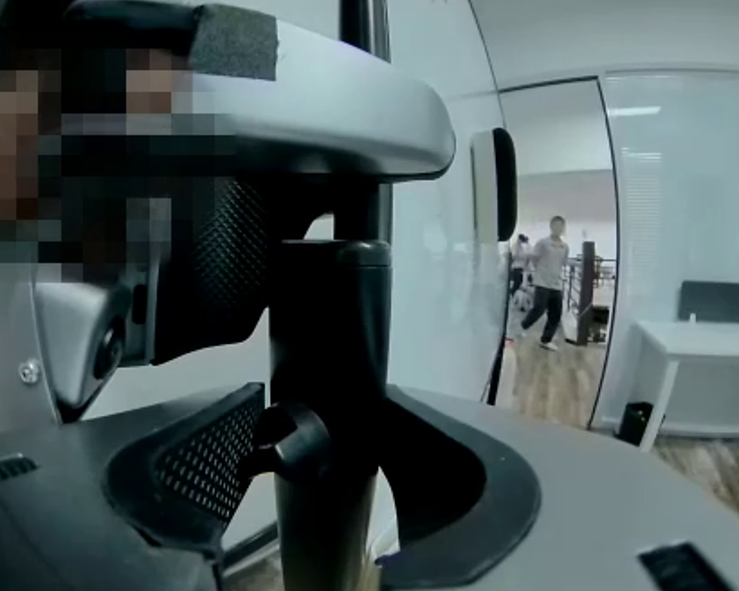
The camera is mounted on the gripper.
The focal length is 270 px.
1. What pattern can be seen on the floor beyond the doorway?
The floor has a wood-grain pattern.
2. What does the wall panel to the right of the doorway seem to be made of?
It seems to be made of glass.
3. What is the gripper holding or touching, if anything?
A black vertical post
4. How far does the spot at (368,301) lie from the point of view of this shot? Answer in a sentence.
Seen from the camera, the spot at (368,301) lies at a depth of 9.0 cm.
